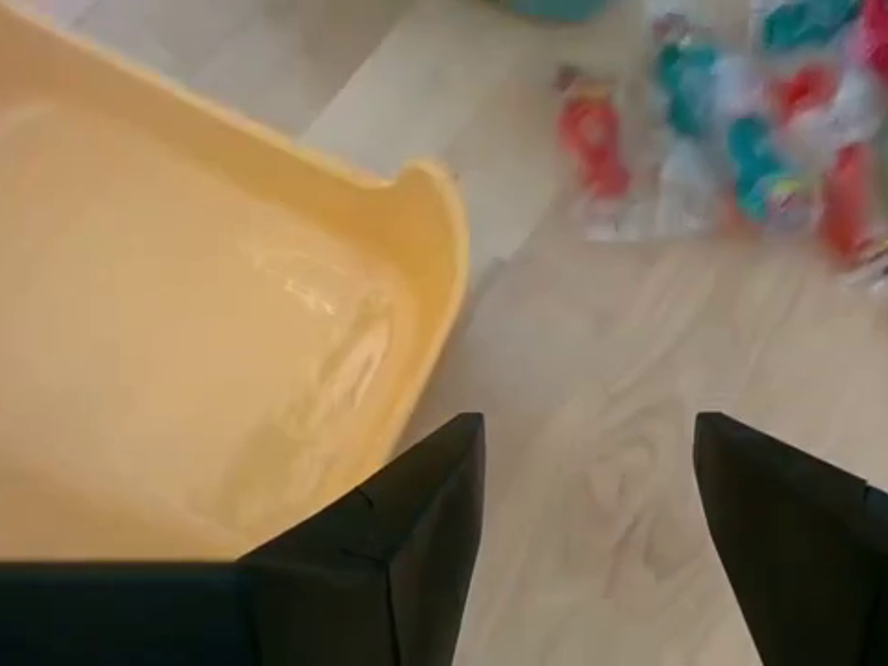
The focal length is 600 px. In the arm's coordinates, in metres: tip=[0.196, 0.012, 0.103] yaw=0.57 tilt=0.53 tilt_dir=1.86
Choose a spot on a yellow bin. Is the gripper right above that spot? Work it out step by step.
Yellow bin: at (141, 317)
Spot straight below the gripper: (513, 441)
Gap right in the image ≈ -0.129 m
Gap up in the image ≈ 0.043 m
Image right, in the arm's axes = (cos(yaw), sin(yaw)) = (cos(0.57), sin(0.57)) = (0.842, 0.540)
Image up, in the arm's axes = (-sin(yaw), cos(yaw)) = (-0.540, 0.842)
Move = gap right · image right + gap up · image up = -0.129 · (0.842, 0.540) + 0.043 · (-0.540, 0.842) = (-0.132, -0.033) m
Target = tip + move = (0.196, 0.012) + (-0.132, -0.033) = (0.064, -0.021) m
Distance to move = √((-0.132)² + (-0.033)²) = 0.136 m
Lined up (within 0.02 m)? 0.136 ≥ 0.02, so no
